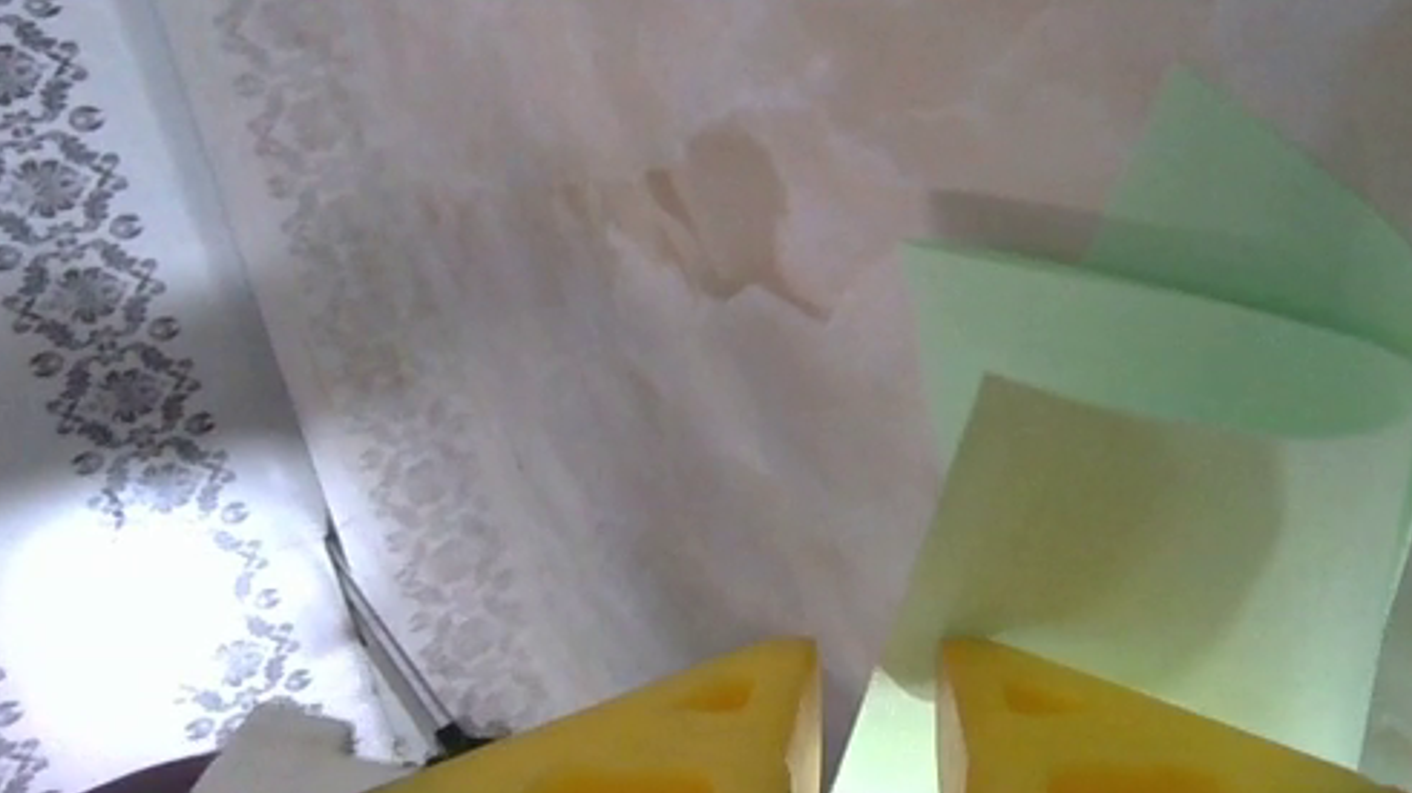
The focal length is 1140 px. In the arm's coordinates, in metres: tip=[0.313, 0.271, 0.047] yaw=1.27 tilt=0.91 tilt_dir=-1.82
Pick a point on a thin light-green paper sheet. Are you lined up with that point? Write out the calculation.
Thin light-green paper sheet: pixel (1192, 420)
Going straight down, the gripper lands at: (905, 680)
Offset right in the picture: about 0.005 m
Offset up in the picture: about 0.017 m
Picture right, in the arm's axes = (cos(yaw), sin(yaw)) = (cos(1.27), sin(1.27)) = (0.296, 0.955)
Picture up, in the arm's axes = (-sin(yaw), cos(yaw)) = (-0.955, 0.296)
Move = offset right * picture right + offset up * picture up = 0.005 * (0.296, 0.955) + 0.017 * (-0.955, 0.296) = (-0.015, 0.010) m
Target = tip + move = (0.313, 0.271) + (-0.015, 0.010) = (0.298, 0.281) m
Length of the move = sqrt((-0.015)^2 + 0.010^2) = 0.018 m
Lined up (within 0.02 m)? 0.018 < 0.02, so yes
